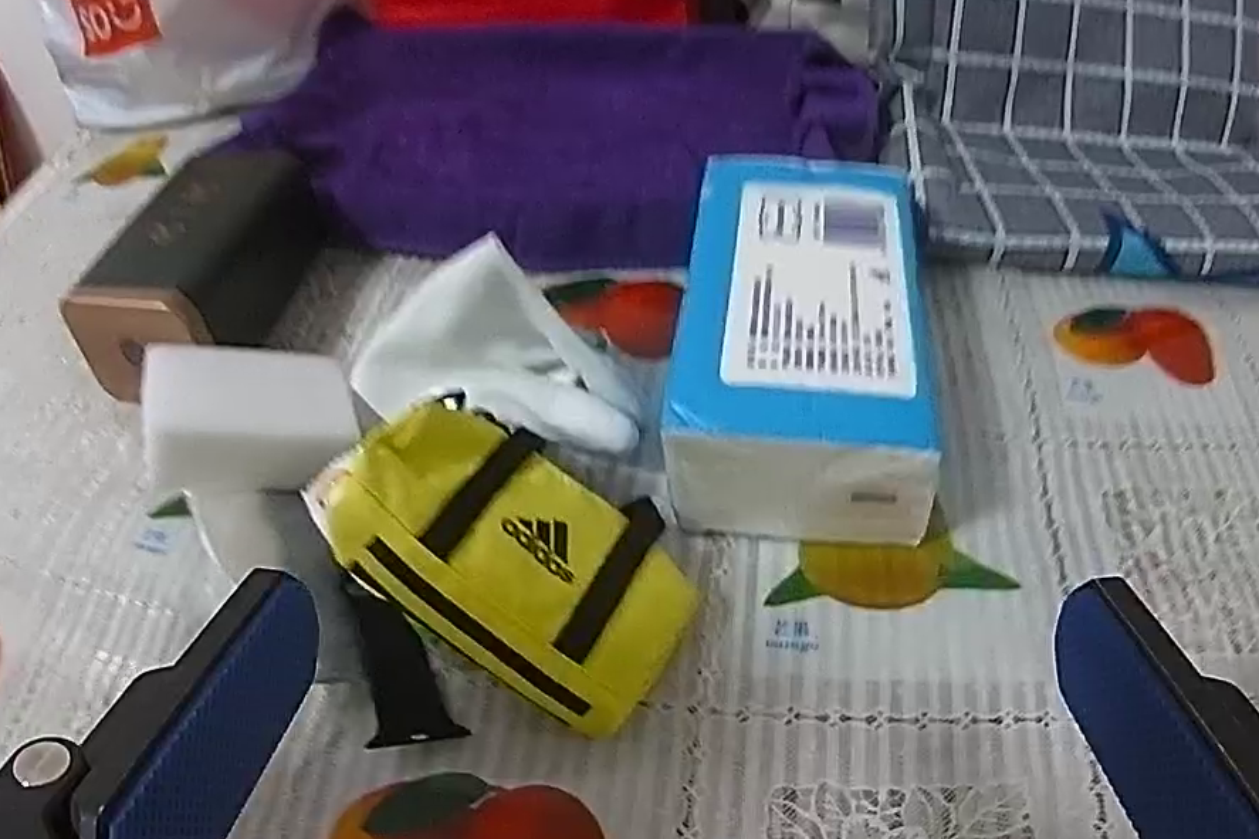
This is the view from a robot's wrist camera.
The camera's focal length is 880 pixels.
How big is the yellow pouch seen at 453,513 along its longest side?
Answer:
Lengthwise, the yellow pouch seen at 453,513 comes in at around 4.3 inches.
